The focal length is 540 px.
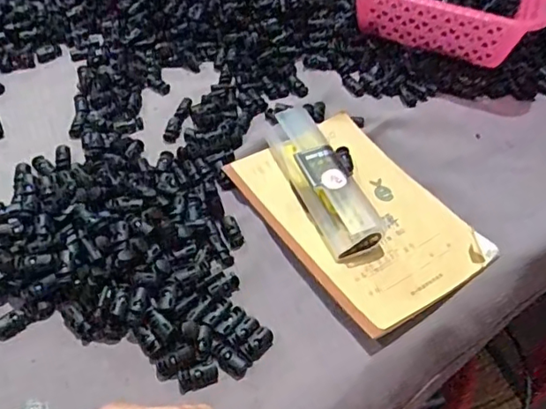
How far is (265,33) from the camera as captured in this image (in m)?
0.62

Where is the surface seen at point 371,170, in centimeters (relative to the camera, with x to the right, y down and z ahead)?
(9.3, -3.2, 51.2)

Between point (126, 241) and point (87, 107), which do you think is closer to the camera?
point (126, 241)

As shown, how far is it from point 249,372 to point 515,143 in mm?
354

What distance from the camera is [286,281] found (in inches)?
17.41

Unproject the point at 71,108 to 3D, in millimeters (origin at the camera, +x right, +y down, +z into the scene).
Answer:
(-204, -97, 550)

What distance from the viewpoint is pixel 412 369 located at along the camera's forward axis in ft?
1.41

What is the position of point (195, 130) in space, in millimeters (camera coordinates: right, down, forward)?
(-77, -74, 540)

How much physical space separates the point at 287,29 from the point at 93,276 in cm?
36.4

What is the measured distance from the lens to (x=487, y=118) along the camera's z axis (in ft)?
1.86

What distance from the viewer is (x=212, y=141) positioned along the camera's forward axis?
0.52m

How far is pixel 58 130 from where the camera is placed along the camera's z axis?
0.53m

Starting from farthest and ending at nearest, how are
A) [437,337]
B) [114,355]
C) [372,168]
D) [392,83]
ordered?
[392,83] → [372,168] → [437,337] → [114,355]

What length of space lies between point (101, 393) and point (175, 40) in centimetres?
40.3

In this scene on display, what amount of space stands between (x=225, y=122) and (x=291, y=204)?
4.77 inches

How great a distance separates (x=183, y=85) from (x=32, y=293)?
0.941 feet

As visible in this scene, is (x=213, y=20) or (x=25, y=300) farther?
(x=213, y=20)

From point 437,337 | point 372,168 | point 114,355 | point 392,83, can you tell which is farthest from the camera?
point 392,83

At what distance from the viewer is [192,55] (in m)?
0.62

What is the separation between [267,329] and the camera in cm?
40.4

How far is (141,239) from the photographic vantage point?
1.383 feet

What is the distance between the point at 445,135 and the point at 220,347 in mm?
310
